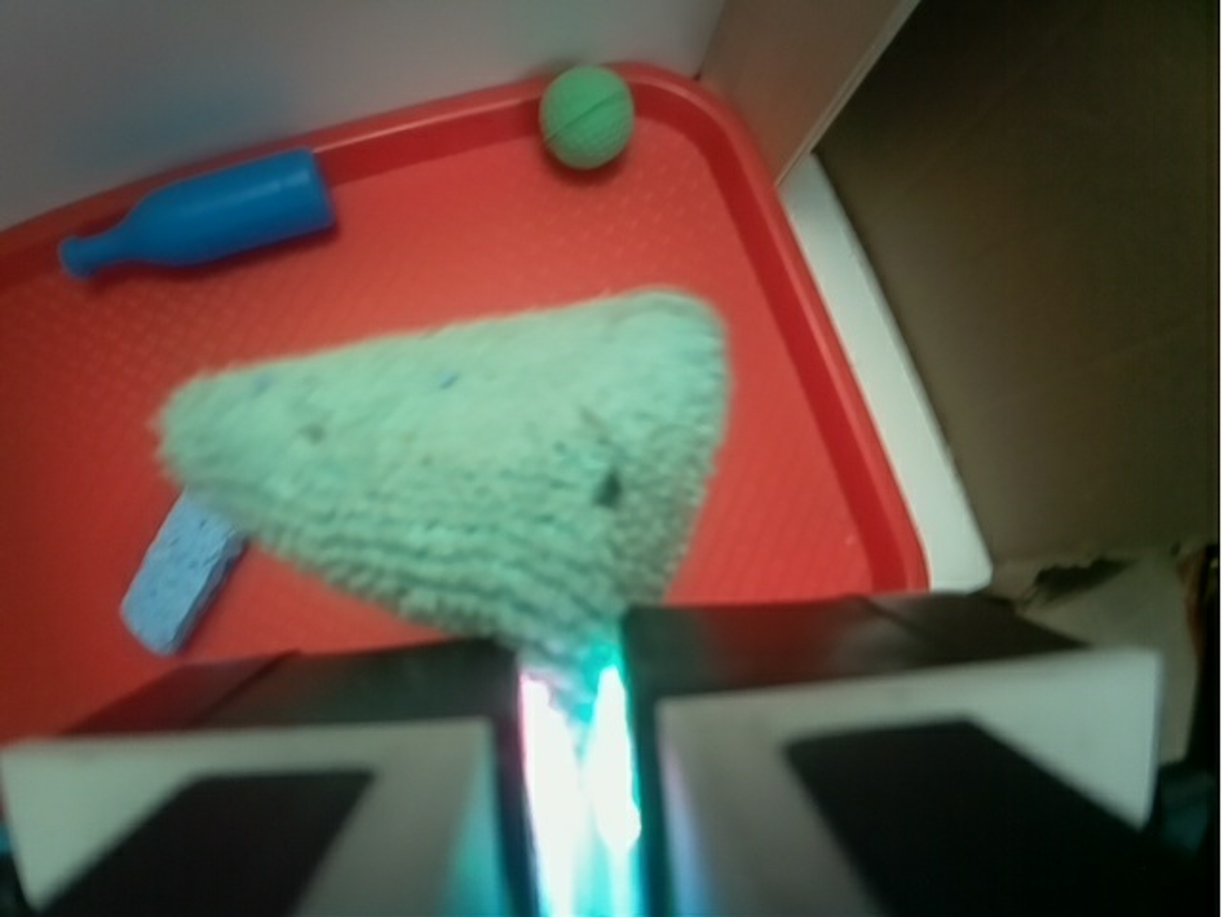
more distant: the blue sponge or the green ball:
the green ball
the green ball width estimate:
4.3 cm
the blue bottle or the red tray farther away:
the red tray
